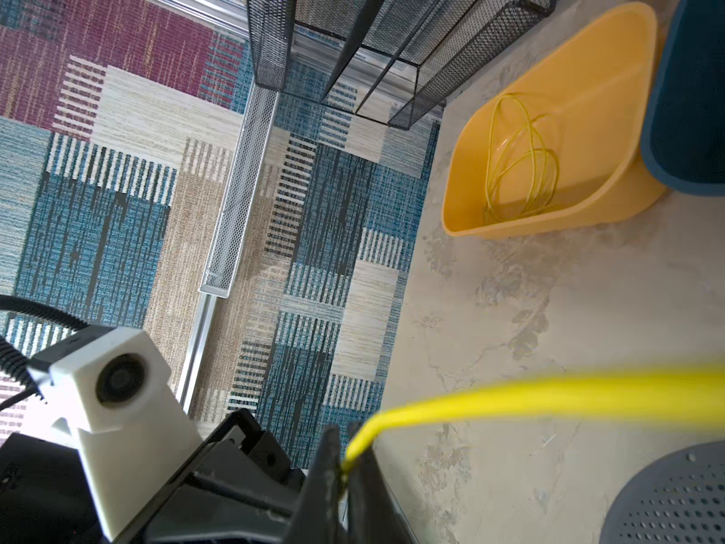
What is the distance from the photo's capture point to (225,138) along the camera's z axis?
0.610 m

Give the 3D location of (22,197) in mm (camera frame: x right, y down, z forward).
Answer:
(-611, -125, 509)

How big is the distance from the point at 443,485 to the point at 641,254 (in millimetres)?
346

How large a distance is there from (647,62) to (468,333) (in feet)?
1.027

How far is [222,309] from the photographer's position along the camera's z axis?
24.58 inches

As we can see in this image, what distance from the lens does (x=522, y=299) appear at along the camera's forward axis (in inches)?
14.53

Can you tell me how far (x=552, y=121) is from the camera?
1.230 feet

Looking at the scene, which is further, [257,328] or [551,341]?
[257,328]

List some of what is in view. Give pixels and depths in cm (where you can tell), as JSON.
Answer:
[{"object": "yellow coil", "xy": [525, 155], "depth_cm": 40.3}, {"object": "yellow cable", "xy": [573, 389]}]

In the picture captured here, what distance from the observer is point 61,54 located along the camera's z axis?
51.7 cm

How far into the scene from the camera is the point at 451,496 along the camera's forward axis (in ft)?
1.336

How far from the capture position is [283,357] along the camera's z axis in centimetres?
66.8

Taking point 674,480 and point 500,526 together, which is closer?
point 674,480

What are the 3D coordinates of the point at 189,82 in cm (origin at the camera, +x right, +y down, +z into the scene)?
(-34.6, -35.3, 58.4)

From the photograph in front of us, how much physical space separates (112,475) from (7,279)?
2.149 feet

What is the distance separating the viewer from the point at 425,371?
524 millimetres

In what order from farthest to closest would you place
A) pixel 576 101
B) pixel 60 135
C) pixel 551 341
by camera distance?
pixel 60 135
pixel 576 101
pixel 551 341

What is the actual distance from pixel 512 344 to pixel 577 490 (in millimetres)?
134
